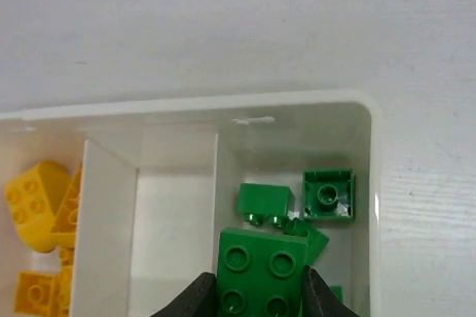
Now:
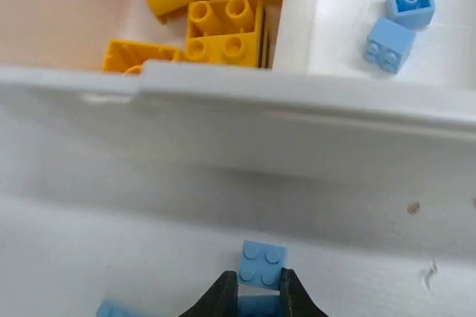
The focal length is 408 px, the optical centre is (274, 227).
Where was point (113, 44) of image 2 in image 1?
[21, 274]
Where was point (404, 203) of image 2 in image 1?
out of view
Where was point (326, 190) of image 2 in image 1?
out of view
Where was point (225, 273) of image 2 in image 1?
on the gripper
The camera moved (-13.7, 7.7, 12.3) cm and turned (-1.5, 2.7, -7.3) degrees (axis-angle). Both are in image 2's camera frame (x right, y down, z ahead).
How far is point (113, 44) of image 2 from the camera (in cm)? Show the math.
Same point in image 1: (21, 274)
Lens distortion: small
Without the rotation = (21, 274) rotated by (1.5, -2.7, 7.3) degrees = (-9, 230)
Disparity in y = 230 - 44 = 186 px
Pixels from centre = 230 - 227 = 3 px
Depth = (focal length × move down - pixels from centre × move ahead) / disparity = (408 × 7.7 - 3 × 12.3) / 186 = (3141.6 - 36.9) / 186 = 3104.7 / 186 = 16.7 cm
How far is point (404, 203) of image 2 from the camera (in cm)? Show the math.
Same point in image 1: out of view, so can't triangulate
Depth by eye ≈ 16.7 cm
